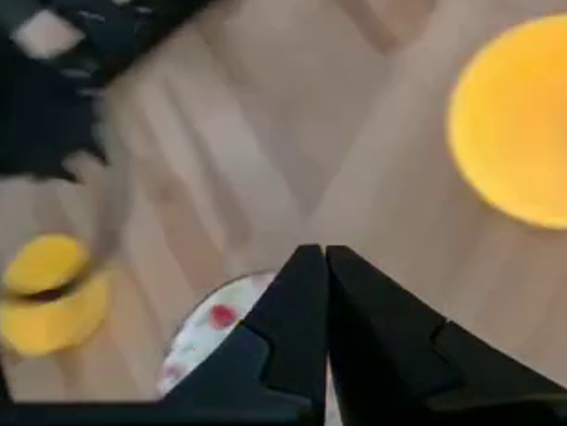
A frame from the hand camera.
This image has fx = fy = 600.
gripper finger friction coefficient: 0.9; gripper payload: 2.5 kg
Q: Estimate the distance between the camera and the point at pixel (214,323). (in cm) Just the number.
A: 32.5
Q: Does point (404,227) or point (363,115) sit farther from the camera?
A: point (363,115)
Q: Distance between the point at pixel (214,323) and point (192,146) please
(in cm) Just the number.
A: 34.6
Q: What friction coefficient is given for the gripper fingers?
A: 0.9
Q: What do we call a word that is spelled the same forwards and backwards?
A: It is called a palindrome.
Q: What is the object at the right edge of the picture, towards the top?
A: It is a round, plain yellow object that looks like a plate or shallow bowl.
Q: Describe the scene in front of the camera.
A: A blurry view looks down on a wooden-looking surface with a few yellow items and a round white piece with red markings. Dark gripper fingers reach in from the bottom edge, and another dark mechanical shape sits in a corner.
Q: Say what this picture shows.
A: A gripper's black fingers are held over a wood-patterned surface with yellow objects and a round patterned item on it.
